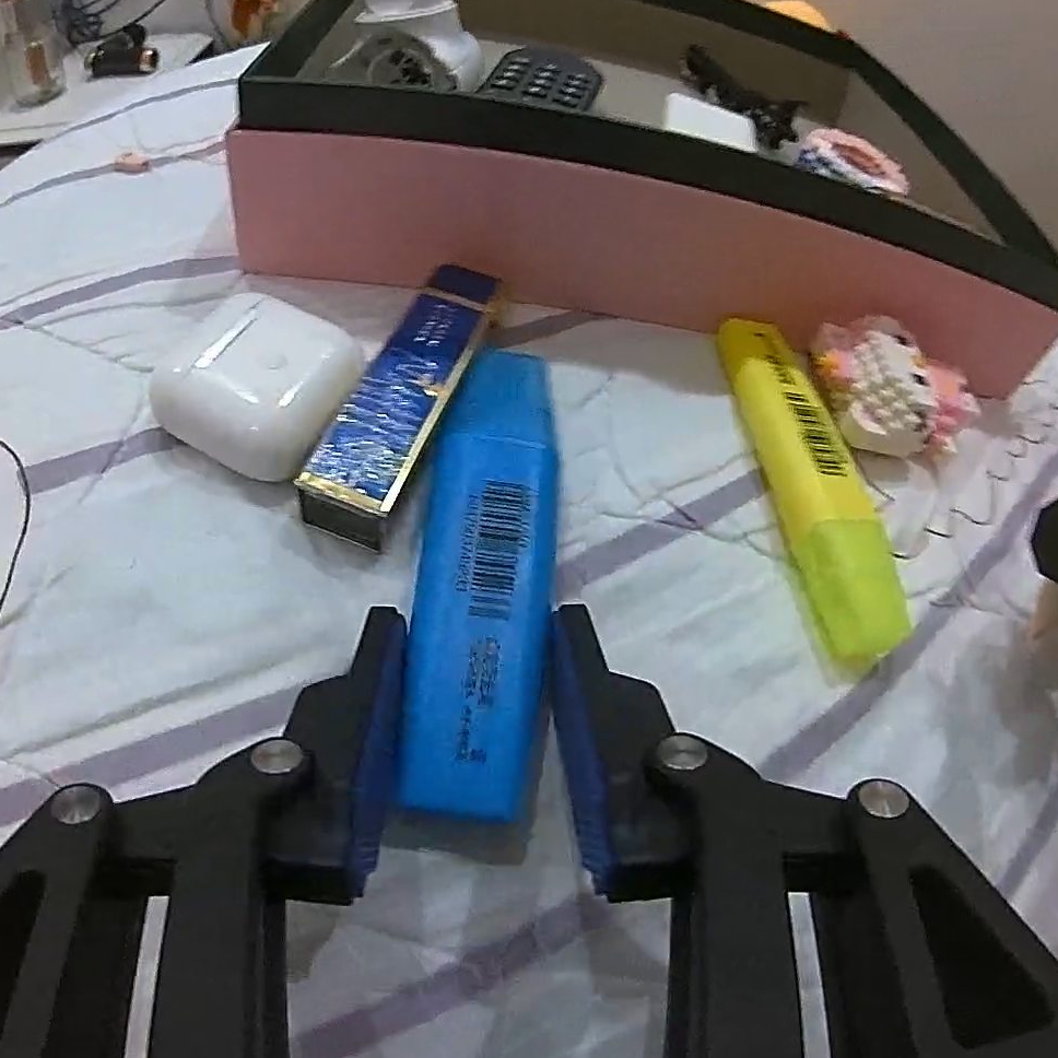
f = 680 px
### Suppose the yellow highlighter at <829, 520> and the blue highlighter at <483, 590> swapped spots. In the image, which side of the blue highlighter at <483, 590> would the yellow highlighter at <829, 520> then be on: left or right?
left

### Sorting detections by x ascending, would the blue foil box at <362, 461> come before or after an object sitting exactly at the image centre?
before

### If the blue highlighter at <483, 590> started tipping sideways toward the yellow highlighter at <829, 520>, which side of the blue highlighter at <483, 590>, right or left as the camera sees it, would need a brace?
right

